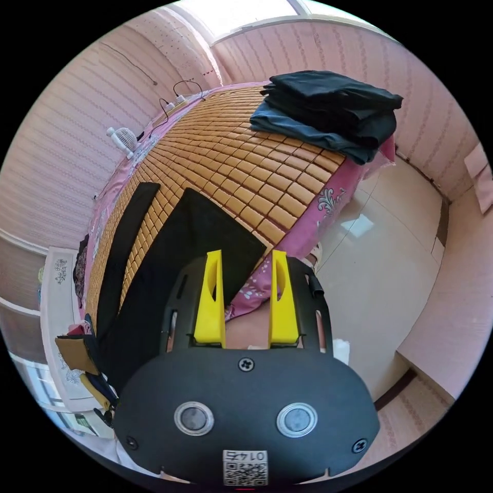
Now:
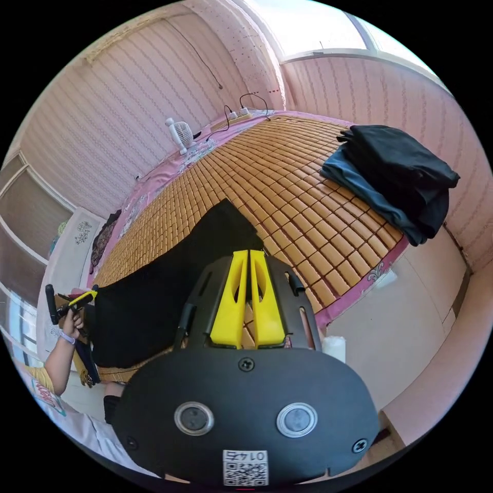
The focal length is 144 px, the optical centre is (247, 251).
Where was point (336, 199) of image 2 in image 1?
[268, 145]
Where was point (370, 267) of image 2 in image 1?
[314, 193]
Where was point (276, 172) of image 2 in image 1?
[210, 142]
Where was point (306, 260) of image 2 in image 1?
[247, 206]
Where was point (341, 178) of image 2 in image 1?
[268, 125]
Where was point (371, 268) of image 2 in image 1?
[315, 194]
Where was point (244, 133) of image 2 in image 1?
[182, 119]
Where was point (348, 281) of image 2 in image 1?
[293, 212]
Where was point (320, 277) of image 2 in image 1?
[263, 217]
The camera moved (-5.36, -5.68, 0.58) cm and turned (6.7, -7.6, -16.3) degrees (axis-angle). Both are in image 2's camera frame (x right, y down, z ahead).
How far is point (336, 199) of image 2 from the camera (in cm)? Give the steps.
In image 1: (268, 145)
Lens distortion: too large to triangulate
Estimated depth ≈ 25.9 cm
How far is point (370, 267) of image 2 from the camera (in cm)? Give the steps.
In image 1: (314, 193)
Lens distortion: too large to triangulate
Estimated depth ≈ 18.5 cm
